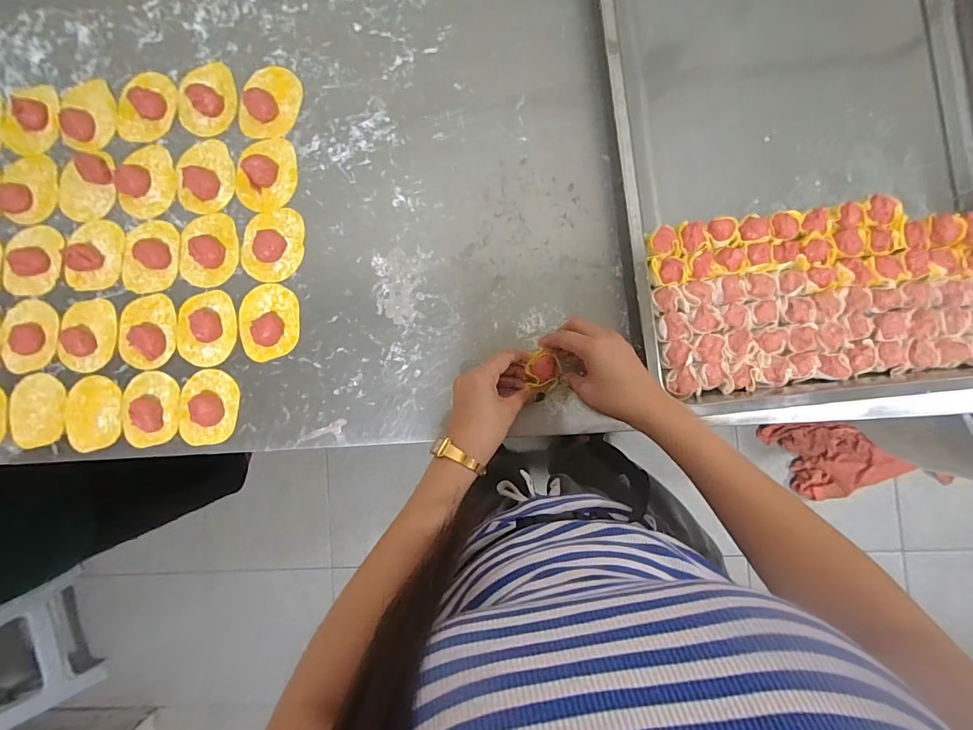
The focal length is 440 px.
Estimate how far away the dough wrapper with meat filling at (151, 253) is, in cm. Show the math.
Endpoints: (151, 221), (151, 293)
Physical span ≈ 8.7 cm
Apparent span = 293 − 221 = 72 px
Distance = focal length × physical span / apparent span = 440 × 8.7 / 72 = 53.2 cm
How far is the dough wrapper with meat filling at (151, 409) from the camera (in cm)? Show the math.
Endpoints: (151, 371), (151, 447)
Physical span ≈ 8.9 cm
Apparent span = 447 − 371 = 76 px
Distance = focal length × physical span / apparent span = 440 × 8.9 / 76 = 51.5 cm
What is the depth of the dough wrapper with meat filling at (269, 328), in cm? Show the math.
Endpoints: (269, 283), (269, 361)
Physical span ≈ 9.1 cm
Apparent span = 361 − 283 = 78 px
Distance = focal length × physical span / apparent span = 440 × 9.1 / 78 = 51.3 cm
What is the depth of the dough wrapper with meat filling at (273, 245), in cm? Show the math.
Endpoints: (274, 210), (274, 283)
Physical span ≈ 8.5 cm
Apparent span = 283 − 210 = 73 px
Distance = focal length × physical span / apparent span = 440 × 8.5 / 73 = 51.2 cm
